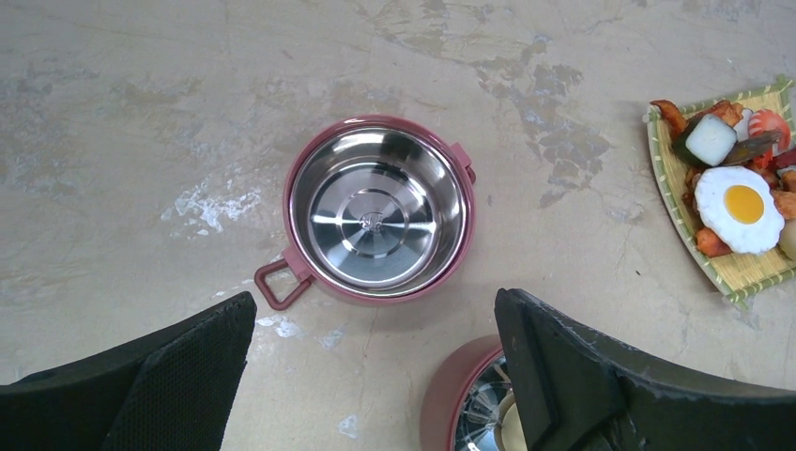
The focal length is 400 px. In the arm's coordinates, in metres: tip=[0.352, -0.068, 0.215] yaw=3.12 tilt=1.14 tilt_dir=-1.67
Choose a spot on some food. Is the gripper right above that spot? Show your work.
Food: pixel (703, 145)
Where the gripper would land: (352, 326)
Error right in the image ≈ 0.341 m
Error up in the image ≈ 0.177 m
Image right, in the arm's axes = (cos(yaw), sin(yaw)) = (cos(3.12), sin(3.12)) = (-1.000, 0.022)
Image up, in the arm's axes = (-sin(yaw), cos(yaw)) = (-0.022, -1.000)
Move = error right × image right + error up × image up = 0.341 × (-1.000, 0.022) + 0.177 × (-0.022, -1.000) = (-0.345, -0.169) m
New position = tip + move = (0.352, -0.068) + (-0.345, -0.169) = (0.007, -0.237) m
Length of the move = √((-0.345)² + (-0.169)²) = 0.384 m
Lined up (within 0.02 m)? 0.384 ≥ 0.02, so no
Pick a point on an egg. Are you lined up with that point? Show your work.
Egg: pixel (739, 213)
Where the gripper would land: (352, 326)
Error right in the image ≈ 0.367 m
Error up in the image ≈ 0.107 m
Image right, in the arm's axes = (cos(yaw), sin(yaw)) = (cos(3.12), sin(3.12)) = (-1.000, 0.022)
Image up, in the arm's axes = (-sin(yaw), cos(yaw)) = (-0.022, -1.000)
Move = error right × image right + error up × image up = 0.367 × (-1.000, 0.022) + 0.107 × (-0.022, -1.000) = (-0.369, -0.099) m
New position = tip + move = (0.352, -0.068) + (-0.369, -0.099) = (-0.017, -0.167) m
Length of the move = √((-0.369)² + (-0.099)²) = 0.382 m
Lined up (within 0.02 m)? 0.382 ≥ 0.02, so no
